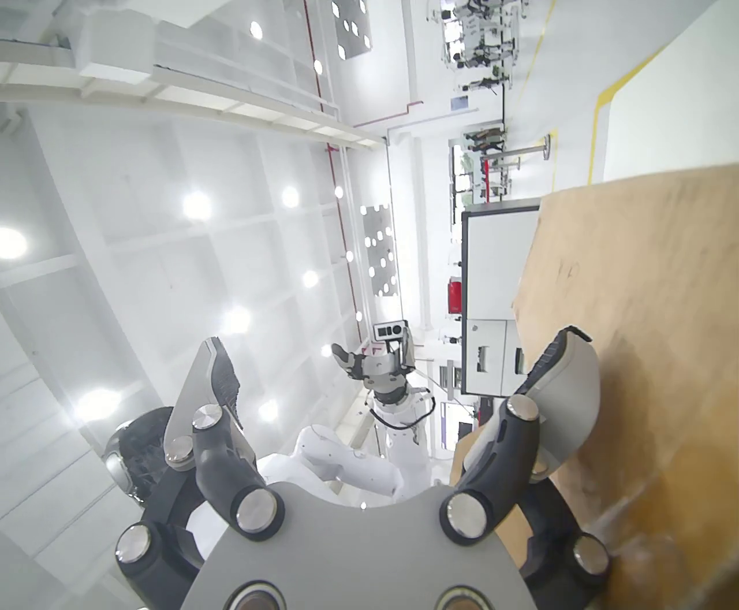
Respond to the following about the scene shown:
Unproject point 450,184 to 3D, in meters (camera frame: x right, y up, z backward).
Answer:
(1.608, 2.342, -5.326)

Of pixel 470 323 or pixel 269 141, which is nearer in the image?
pixel 470 323

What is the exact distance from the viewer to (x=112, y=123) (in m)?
2.957

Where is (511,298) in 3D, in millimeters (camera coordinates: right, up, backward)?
(460, 24, -890)

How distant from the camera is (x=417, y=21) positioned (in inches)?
166.45

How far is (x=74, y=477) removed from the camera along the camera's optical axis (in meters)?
2.462

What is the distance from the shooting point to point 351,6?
4559 millimetres

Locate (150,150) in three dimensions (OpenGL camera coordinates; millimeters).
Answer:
(-2679, 1955, -3309)

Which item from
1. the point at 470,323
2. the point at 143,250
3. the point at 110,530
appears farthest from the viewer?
the point at 143,250

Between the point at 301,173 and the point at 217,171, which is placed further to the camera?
the point at 301,173

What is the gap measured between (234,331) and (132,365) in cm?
129.4

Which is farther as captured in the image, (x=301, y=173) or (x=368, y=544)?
(x=301, y=173)

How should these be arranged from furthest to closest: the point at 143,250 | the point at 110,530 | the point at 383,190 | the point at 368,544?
the point at 383,190 > the point at 143,250 > the point at 110,530 > the point at 368,544

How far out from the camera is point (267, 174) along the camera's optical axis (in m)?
4.702

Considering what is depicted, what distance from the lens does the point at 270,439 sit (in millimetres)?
4669

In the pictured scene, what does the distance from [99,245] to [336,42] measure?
17.549ft

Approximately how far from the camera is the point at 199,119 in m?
3.740

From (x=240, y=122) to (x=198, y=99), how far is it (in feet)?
2.412

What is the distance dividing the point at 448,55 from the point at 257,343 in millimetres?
5509

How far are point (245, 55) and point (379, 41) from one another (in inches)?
92.63

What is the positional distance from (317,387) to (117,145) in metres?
4.708

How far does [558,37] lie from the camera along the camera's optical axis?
2304mm

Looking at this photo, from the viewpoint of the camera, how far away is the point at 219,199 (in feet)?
13.315
